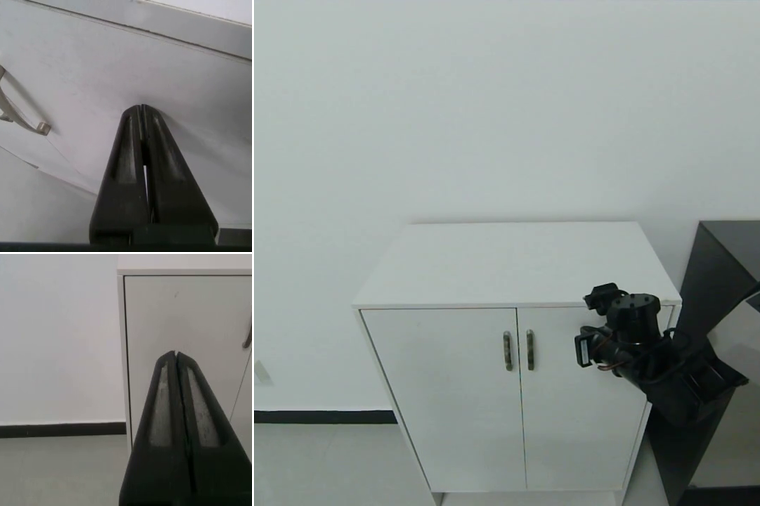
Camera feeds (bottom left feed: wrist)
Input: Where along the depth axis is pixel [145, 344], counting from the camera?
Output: 522 mm
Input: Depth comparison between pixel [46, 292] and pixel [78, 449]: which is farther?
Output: pixel [78, 449]
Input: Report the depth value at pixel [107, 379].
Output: 977 mm
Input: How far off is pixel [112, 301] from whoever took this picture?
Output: 780 mm
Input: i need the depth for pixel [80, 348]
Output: 889 mm
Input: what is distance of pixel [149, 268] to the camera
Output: 430 mm
